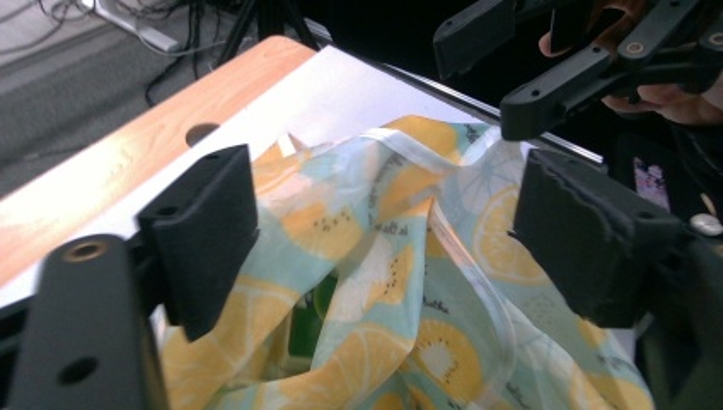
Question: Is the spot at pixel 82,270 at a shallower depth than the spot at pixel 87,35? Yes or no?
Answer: yes

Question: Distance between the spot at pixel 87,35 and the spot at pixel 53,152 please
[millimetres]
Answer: 674 millimeters

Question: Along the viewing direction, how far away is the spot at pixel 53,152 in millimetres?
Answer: 1130 millimeters

